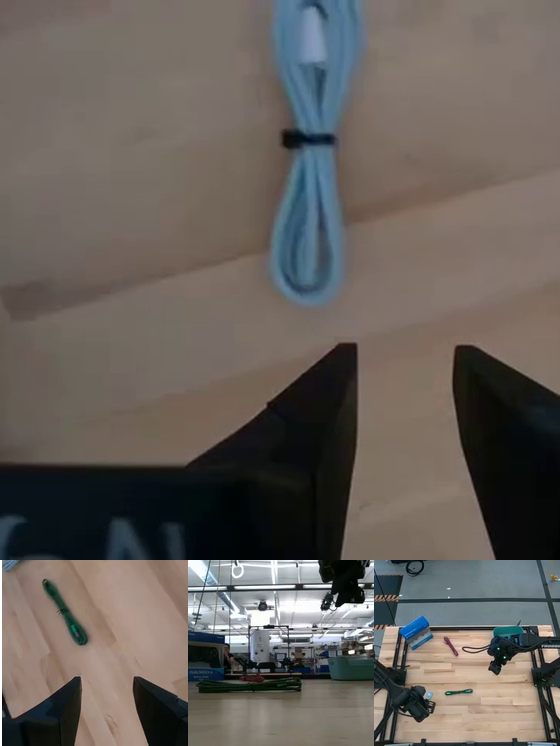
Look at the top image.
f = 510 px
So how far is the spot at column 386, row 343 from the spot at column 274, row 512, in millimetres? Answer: 170 mm.
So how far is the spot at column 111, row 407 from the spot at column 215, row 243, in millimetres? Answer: 82 mm.
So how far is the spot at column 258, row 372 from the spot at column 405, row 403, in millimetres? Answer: 66 mm.
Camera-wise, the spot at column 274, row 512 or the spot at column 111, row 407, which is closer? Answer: The spot at column 274, row 512.
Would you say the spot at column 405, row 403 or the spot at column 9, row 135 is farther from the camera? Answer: The spot at column 405, row 403.
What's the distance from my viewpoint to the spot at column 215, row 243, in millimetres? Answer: 198 mm.
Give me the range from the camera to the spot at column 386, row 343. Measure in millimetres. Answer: 209 mm.
